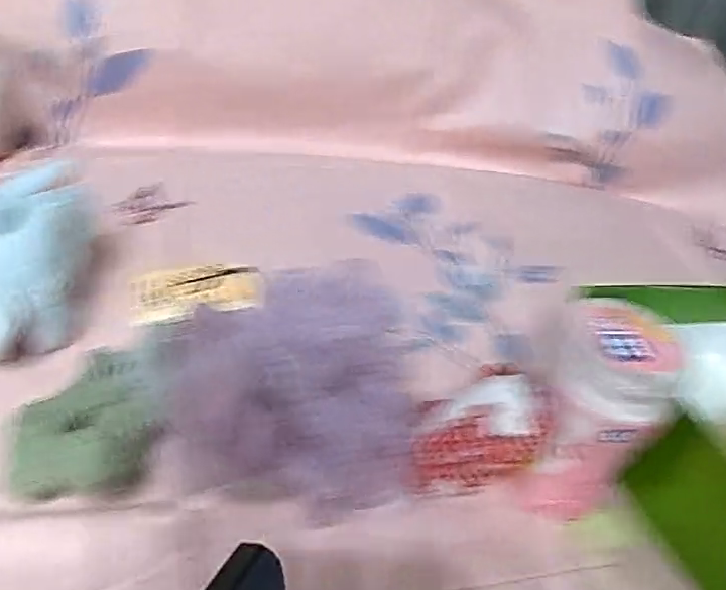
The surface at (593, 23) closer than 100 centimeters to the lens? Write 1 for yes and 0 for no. 1
